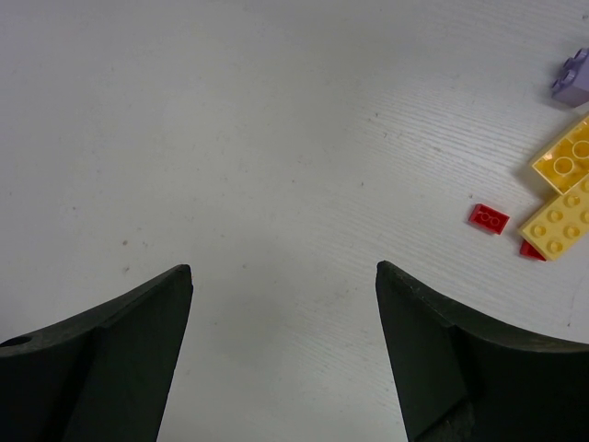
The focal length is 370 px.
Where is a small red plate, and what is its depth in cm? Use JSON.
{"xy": [489, 217], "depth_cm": 28.1}
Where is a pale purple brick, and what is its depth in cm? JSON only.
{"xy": [572, 81], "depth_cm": 24.8}
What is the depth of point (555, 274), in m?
0.280
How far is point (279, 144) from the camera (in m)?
0.324
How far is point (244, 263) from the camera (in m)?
0.337
